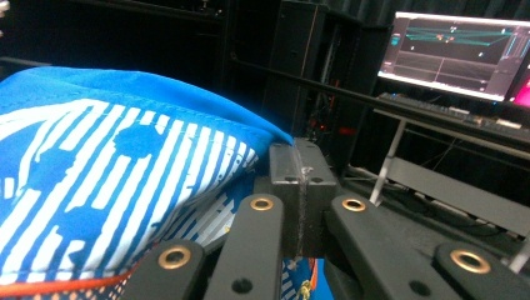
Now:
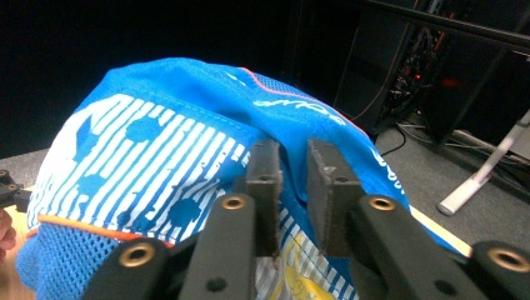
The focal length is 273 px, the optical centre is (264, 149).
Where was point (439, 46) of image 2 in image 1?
[333, 104]
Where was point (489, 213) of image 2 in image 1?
hidden
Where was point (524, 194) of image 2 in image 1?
[405, 211]
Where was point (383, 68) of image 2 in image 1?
[289, 119]
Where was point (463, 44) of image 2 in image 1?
[346, 102]
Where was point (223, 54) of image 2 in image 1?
hidden
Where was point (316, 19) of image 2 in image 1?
[235, 83]
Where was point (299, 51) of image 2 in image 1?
hidden
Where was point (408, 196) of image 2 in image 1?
hidden
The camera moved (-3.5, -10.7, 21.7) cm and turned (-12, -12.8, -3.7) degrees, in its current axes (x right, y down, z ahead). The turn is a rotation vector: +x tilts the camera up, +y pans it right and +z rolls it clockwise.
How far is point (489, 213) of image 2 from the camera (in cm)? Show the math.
Same point in image 1: hidden, so can't triangulate
Depth ≈ 130.2 cm
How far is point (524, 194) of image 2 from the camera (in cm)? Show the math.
Same point in image 1: (405, 211)
Lens distortion: small
With the camera's turn undone = (405, 211) rotated by (12, 12.8, 3.7) degrees = (484, 170)
Parallax in x = 484 - 524 = -40 px
Pixels from centre = 484 - 264 = 220 px
Depth = (focal length × move right - pixels from centre × move ahead) / parallax = (273 × (-3.5) - 220 × 21.7) / (-40) = (-955.5 - 4774) / (-40) = -5729.5 / (-40) = 143.2 cm
